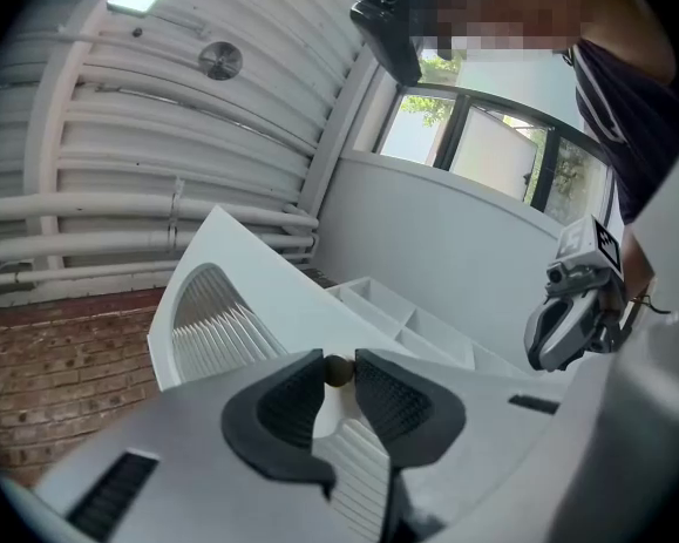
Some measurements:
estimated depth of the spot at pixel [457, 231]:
39.0 in
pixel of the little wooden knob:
[339, 371]
